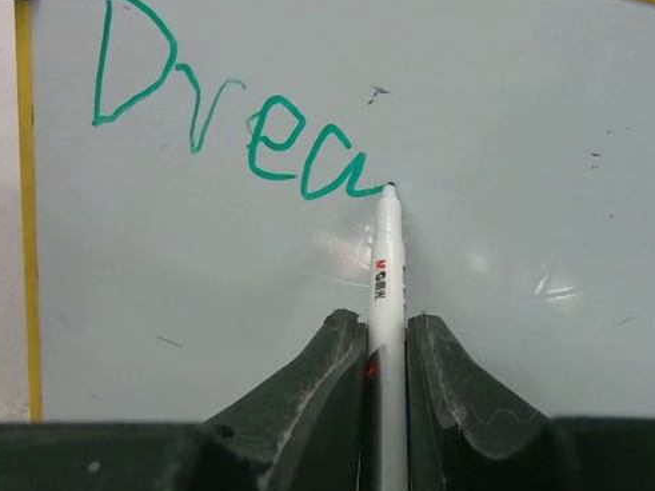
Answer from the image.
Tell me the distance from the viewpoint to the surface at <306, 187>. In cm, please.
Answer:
Its depth is about 21.0 cm.
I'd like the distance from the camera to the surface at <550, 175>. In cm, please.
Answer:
The camera is 17.8 cm from the surface at <550, 175>.
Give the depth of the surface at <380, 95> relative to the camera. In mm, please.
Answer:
Estimated at 190 mm.
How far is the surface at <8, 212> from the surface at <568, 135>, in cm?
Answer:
The distance is about 38.3 cm.
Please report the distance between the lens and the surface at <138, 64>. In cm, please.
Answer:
It's 21.7 cm away.
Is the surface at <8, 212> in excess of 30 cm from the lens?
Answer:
yes
